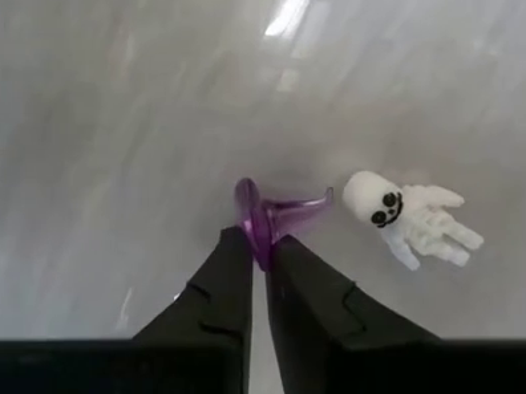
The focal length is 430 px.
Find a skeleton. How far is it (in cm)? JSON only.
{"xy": [404, 211], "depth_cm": 9.6}
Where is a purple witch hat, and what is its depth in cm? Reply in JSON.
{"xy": [271, 218], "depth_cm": 10.0}
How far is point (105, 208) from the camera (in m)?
0.098
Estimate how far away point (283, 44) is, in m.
0.088
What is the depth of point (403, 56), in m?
0.091
